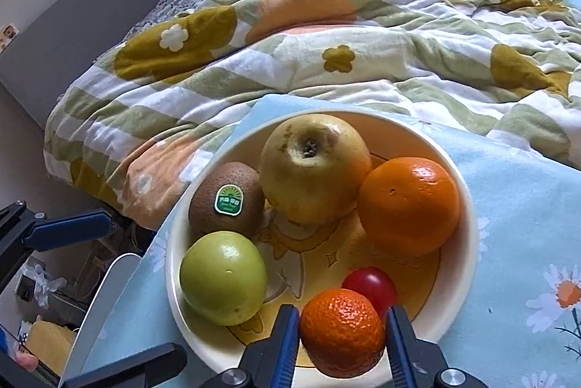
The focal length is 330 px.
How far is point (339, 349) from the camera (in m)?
0.109
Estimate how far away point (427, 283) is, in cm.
18.8
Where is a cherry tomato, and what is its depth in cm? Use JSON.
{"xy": [370, 286], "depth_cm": 17.0}
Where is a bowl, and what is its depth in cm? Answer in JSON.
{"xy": [465, 243], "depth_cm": 16.9}
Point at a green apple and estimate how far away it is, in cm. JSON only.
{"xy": [224, 278], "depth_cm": 16.1}
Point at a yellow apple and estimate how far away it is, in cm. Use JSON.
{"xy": [314, 175], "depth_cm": 17.9}
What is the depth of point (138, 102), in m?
0.615
